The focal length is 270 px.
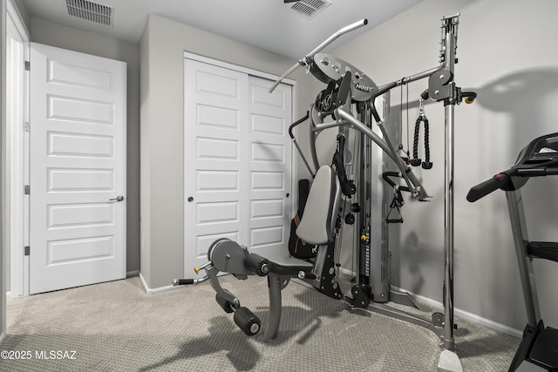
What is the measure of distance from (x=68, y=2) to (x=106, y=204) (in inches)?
75.3

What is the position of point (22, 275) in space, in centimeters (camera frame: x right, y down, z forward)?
(-240, 84, 251)

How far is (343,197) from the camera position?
7.02 feet

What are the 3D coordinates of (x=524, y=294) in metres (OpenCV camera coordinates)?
(1.33, 0.58, 1.45)

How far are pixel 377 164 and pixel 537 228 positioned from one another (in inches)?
44.5

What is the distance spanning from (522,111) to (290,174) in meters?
2.40

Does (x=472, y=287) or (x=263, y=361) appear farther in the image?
(x=472, y=287)

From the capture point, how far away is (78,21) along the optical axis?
8.87ft

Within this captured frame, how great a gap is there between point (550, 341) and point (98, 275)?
3.63m

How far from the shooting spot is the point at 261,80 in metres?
3.39

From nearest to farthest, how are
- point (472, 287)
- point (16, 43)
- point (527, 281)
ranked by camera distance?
point (527, 281) < point (472, 287) < point (16, 43)

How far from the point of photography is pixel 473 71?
2.09m

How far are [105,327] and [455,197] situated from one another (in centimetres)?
288

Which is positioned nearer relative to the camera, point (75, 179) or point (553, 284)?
point (553, 284)

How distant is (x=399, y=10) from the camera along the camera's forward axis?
2580 millimetres

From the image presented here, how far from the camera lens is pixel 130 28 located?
283 centimetres

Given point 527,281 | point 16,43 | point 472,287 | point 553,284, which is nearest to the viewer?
point 527,281

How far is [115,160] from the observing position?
2941 millimetres

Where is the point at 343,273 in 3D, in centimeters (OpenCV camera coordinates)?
(77, 105, 321)

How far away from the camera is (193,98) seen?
290 cm

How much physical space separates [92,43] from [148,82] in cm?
93

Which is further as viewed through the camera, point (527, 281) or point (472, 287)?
point (472, 287)

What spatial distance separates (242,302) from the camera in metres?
2.40
